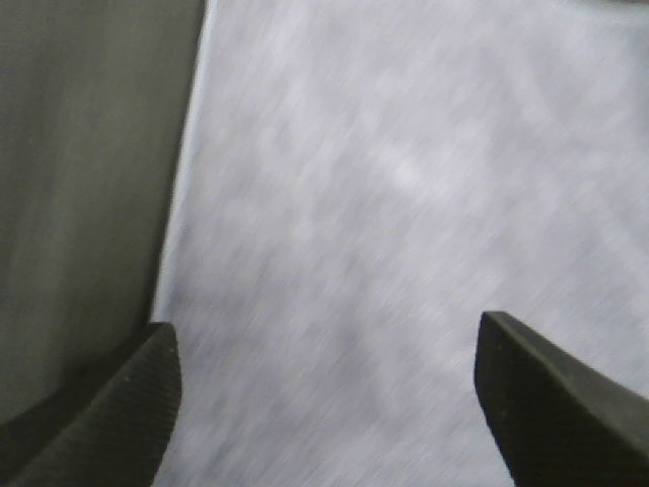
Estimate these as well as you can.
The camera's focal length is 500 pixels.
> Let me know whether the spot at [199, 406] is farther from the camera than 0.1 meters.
Yes
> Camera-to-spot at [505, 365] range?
The estimated depth of the spot at [505, 365] from the camera is 0.104 meters.
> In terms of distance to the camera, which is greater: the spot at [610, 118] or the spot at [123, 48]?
Between the spot at [610, 118] and the spot at [123, 48], the one lying at greater depth is the spot at [610, 118].
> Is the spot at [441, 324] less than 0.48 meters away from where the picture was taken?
Yes
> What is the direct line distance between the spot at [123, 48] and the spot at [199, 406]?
Measured point to point, the spot at [123, 48] and the spot at [199, 406] are 0.167 meters apart.
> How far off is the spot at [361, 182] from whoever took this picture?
Looking through the camera, the spot at [361, 182] is about 0.273 meters away.
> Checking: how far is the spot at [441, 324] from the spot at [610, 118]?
Straight-line distance, the spot at [441, 324] to the spot at [610, 118]: 0.229 meters.
